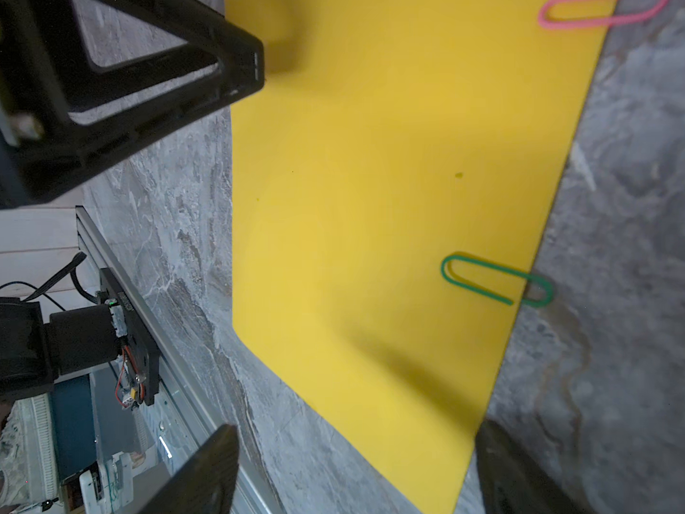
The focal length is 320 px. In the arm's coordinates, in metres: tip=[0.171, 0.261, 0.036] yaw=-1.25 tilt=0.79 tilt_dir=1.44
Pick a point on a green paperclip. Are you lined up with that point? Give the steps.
Green paperclip: pixel (536, 279)
Where the gripper would land, going straight down: (412, 403)
Offset right in the image ≈ 0.036 m
Offset up in the image ≈ 0.047 m
Image right, in the arm's axes = (cos(yaw), sin(yaw)) = (cos(-1.25), sin(-1.25)) = (0.315, -0.949)
Image up, in the arm's axes = (-sin(yaw), cos(yaw)) = (0.949, 0.315)
Move = offset right * image right + offset up * image up = 0.036 * (0.315, -0.949) + 0.047 * (0.949, 0.315) = (0.056, -0.019) m
New position = tip + move = (0.171, 0.261) + (0.056, -0.019) = (0.227, 0.242) m
Distance to move = sqrt(0.056^2 + (-0.019)^2) = 0.059 m
Lined up (within 0.02 m)? 0.059 >= 0.02, so no
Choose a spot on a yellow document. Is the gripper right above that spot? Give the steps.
Yellow document: pixel (402, 136)
Where the gripper would land, going straight down: (412, 403)
Offset right in the image ≈ -0.005 m
Offset up in the image ≈ 0.085 m
Image right, in the arm's axes = (cos(yaw), sin(yaw)) = (cos(-1.25), sin(-1.25)) = (0.315, -0.949)
Image up, in the arm's axes = (-sin(yaw), cos(yaw)) = (0.949, 0.315)
Move = offset right * image right + offset up * image up = -0.005 * (0.315, -0.949) + 0.085 * (0.949, 0.315) = (0.079, 0.032) m
New position = tip + move = (0.171, 0.261) + (0.079, 0.032) = (0.250, 0.293) m
Distance to move = sqrt(0.079^2 + 0.032^2) = 0.085 m
Lined up (within 0.02 m)? 0.085 >= 0.02, so no
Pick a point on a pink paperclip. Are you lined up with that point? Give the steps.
Pink paperclip: pixel (642, 16)
Where the gripper would land, going straight down: (412, 403)
Offset right in the image ≈ 0.052 m
Offset up in the image ≈ 0.099 m
Image right, in the arm's axes = (cos(yaw), sin(yaw)) = (cos(-1.25), sin(-1.25)) = (0.315, -0.949)
Image up, in the arm's axes = (-sin(yaw), cos(yaw)) = (0.949, 0.315)
Move = offset right * image right + offset up * image up = 0.052 * (0.315, -0.949) + 0.099 * (0.949, 0.315) = (0.110, -0.018) m
New position = tip + move = (0.171, 0.261) + (0.110, -0.018) = (0.281, 0.243) m
Distance to move = sqrt(0.110^2 + (-0.018)^2) = 0.111 m
Lined up (within 0.02 m)? 0.111 >= 0.02, so no
